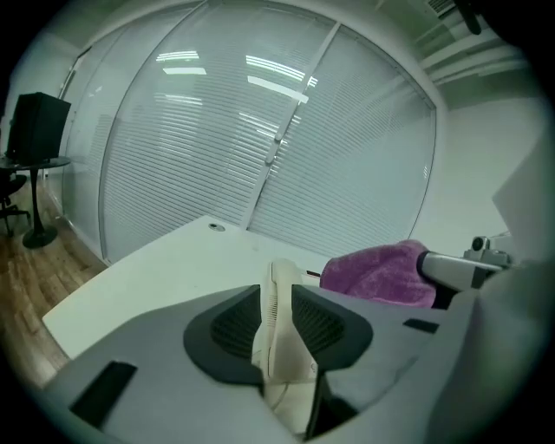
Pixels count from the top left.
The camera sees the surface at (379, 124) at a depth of 54 centimetres.
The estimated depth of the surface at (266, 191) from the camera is 59 centimetres.
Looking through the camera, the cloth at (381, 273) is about 11 centimetres away.
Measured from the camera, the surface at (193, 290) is 20 centimetres away.
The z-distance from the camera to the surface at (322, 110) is 51 centimetres.
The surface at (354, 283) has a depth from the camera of 13 centimetres.
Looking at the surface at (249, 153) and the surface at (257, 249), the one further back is the surface at (249, 153).
